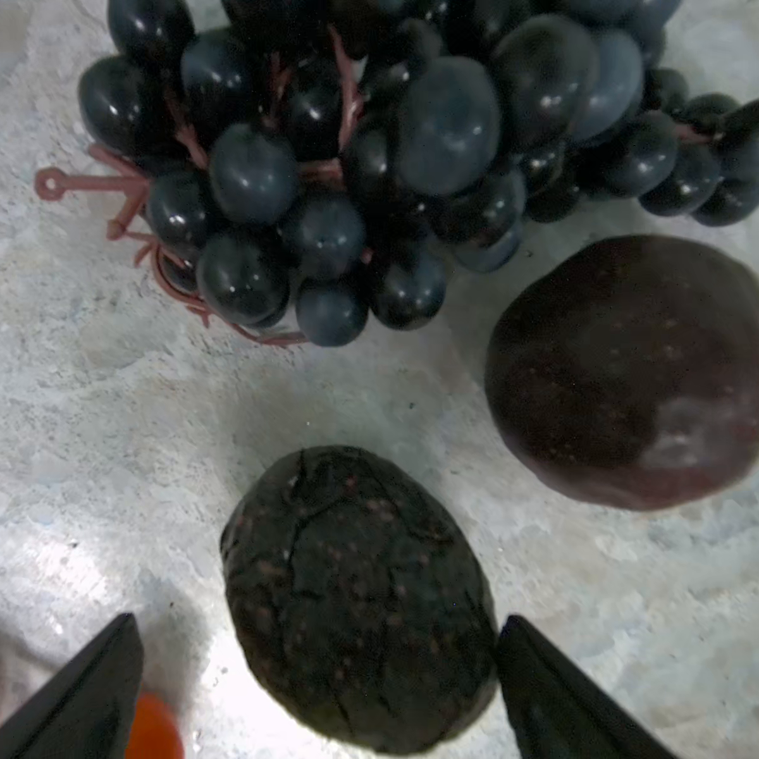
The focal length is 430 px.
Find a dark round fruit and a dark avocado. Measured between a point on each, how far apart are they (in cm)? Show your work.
Dark round fruit: pixel (641, 375), depth ~ 8.2 cm
Dark avocado: pixel (357, 598), depth ~ 7.6 cm
Offset in the image plane ~ 6.7 cm
Depth offset = 8.2 - 7.6 = 0.6 cm
Distance = sqrt(offset in the image plane**2 + depth offset**2) = sqrt(6.7**2 + 0.6**2) = 6.7 cm
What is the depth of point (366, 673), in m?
0.076
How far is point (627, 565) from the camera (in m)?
0.146
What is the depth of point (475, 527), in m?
0.138
